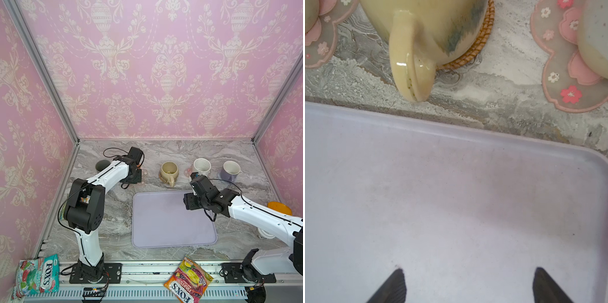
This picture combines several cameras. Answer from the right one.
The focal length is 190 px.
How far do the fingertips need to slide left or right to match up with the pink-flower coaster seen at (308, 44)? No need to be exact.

Left: 19 centimetres

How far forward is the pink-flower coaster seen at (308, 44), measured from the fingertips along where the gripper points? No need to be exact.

21 centimetres

